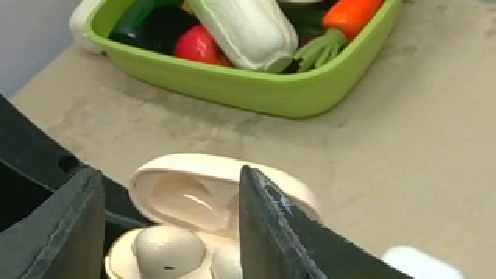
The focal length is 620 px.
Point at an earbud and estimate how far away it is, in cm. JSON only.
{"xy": [170, 253], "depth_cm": 15.6}
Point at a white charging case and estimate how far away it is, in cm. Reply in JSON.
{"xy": [187, 190], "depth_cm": 16.5}
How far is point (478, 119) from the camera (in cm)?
57.4
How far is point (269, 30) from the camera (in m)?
0.602
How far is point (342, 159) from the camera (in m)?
0.589
